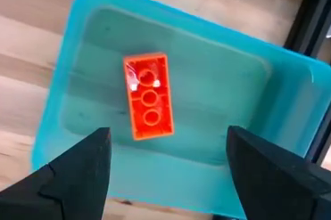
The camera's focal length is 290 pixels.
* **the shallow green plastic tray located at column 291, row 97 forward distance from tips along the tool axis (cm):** 12.5
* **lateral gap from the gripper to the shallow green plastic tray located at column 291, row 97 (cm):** right 11.1
